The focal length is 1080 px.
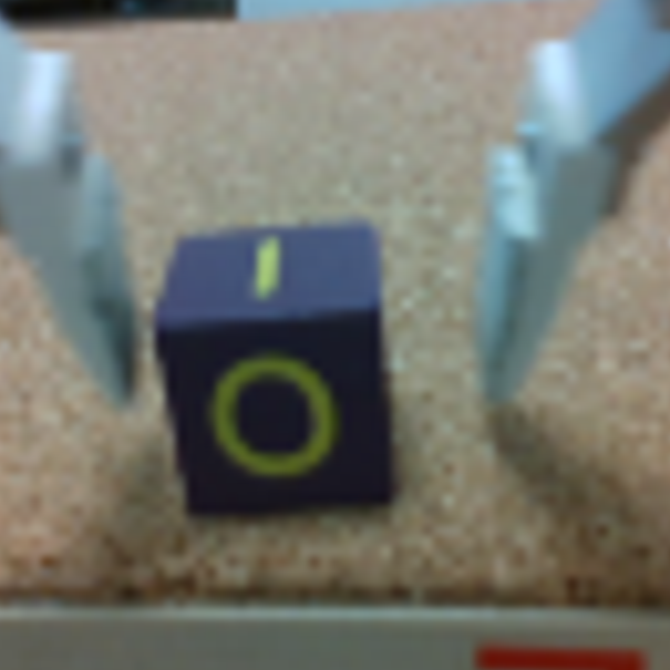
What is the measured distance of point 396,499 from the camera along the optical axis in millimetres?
171

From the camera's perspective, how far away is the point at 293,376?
0.16m

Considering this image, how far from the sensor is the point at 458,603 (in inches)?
6.05

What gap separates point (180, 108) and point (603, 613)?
0.28 metres

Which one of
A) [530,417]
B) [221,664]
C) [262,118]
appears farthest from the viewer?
[262,118]

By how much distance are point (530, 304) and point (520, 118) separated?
0.18 metres

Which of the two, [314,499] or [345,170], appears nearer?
[314,499]

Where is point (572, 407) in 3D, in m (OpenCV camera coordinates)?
(0.041, 0.013, 0.190)

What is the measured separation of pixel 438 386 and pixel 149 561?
64mm

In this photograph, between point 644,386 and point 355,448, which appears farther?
point 644,386

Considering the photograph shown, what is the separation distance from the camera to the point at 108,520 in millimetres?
174

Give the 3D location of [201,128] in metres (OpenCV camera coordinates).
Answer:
(-0.044, -0.068, 0.359)

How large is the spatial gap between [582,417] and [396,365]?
0.04m

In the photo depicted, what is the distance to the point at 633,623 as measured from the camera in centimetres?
15.0

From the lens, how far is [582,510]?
0.16 m

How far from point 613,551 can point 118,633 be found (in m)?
0.07

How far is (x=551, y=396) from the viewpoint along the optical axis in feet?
0.63

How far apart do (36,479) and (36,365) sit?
42 mm

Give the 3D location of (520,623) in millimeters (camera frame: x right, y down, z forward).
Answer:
(26, 41, 152)

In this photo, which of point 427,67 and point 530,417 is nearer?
point 530,417

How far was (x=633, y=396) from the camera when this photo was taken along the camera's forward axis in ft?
0.62

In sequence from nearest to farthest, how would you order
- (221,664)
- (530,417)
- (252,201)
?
(221,664) → (530,417) → (252,201)

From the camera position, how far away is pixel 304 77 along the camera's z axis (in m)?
0.40
